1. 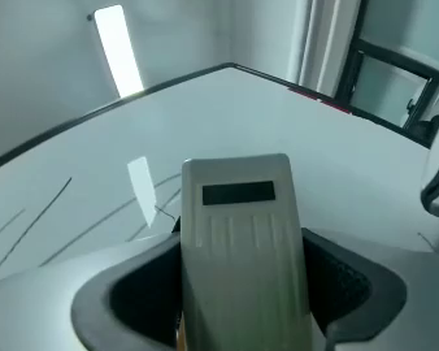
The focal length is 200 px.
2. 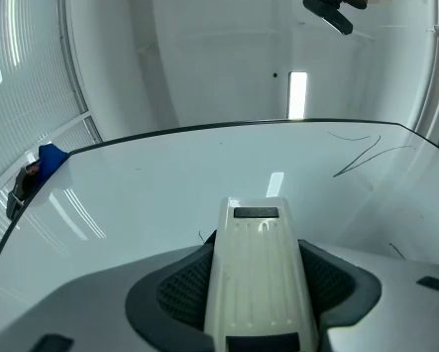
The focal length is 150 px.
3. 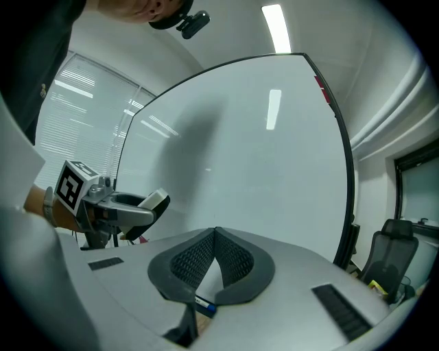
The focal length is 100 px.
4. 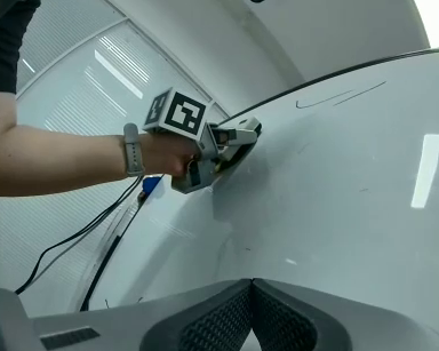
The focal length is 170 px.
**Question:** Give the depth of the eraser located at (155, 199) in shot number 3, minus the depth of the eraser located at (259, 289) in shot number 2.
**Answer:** 0.107 metres

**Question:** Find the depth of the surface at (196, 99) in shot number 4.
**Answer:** 0.274 metres

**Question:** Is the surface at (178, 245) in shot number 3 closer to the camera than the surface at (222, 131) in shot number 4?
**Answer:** yes

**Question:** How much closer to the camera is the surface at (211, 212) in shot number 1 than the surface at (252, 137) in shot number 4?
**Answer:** 0.232 metres

